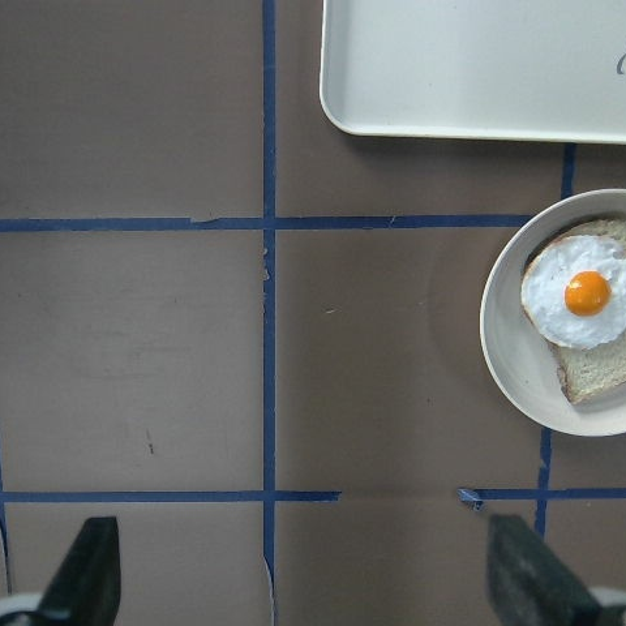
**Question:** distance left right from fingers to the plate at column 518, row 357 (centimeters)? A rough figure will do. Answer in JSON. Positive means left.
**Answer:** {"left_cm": -21}

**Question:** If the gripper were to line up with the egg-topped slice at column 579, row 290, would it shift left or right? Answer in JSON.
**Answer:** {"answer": "right"}

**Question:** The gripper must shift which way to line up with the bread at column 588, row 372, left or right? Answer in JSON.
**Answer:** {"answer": "right"}

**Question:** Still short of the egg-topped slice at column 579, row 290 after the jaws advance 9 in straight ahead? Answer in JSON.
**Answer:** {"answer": true}

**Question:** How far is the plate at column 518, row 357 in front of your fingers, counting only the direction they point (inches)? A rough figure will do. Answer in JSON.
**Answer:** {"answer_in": 14}

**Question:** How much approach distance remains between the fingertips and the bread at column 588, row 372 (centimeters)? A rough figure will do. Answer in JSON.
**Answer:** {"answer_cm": 33}

